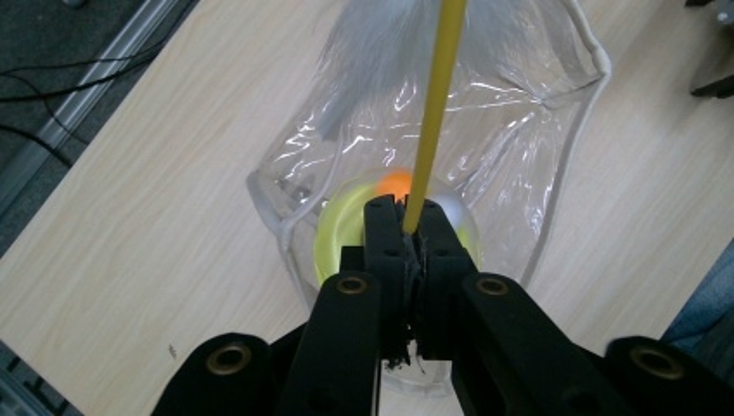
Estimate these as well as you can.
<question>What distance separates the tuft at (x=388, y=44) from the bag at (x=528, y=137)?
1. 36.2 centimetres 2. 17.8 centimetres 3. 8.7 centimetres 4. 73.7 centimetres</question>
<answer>2</answer>
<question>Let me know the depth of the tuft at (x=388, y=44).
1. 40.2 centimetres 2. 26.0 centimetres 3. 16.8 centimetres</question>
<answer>1</answer>
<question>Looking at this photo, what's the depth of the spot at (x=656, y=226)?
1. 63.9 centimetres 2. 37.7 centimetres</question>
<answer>2</answer>
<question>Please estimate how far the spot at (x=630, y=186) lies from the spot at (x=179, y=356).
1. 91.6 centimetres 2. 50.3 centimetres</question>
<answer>2</answer>
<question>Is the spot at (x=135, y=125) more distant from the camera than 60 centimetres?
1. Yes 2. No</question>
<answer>2</answer>
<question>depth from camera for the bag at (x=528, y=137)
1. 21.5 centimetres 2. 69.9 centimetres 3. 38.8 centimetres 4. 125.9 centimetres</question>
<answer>3</answer>
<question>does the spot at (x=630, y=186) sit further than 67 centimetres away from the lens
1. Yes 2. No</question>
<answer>2</answer>
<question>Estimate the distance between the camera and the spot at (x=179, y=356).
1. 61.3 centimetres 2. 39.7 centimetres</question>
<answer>2</answer>
